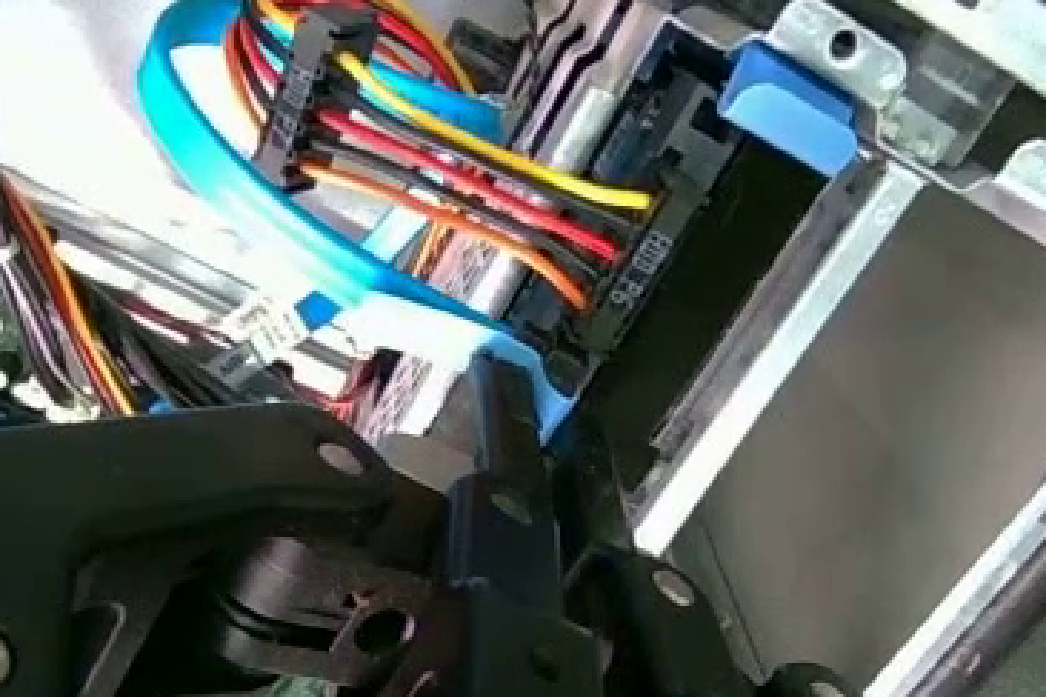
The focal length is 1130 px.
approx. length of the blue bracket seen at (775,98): 1.7 cm
